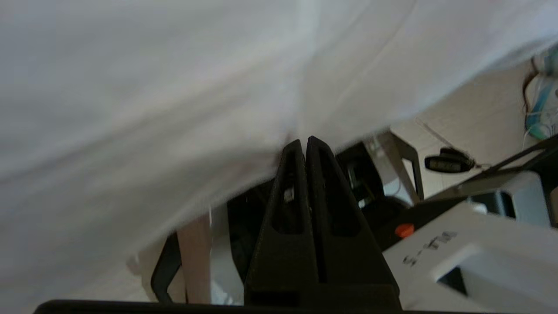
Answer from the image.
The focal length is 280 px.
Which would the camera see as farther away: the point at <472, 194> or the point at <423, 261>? the point at <472, 194>
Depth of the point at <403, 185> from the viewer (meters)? 0.554 m
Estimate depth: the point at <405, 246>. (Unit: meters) 0.248 m
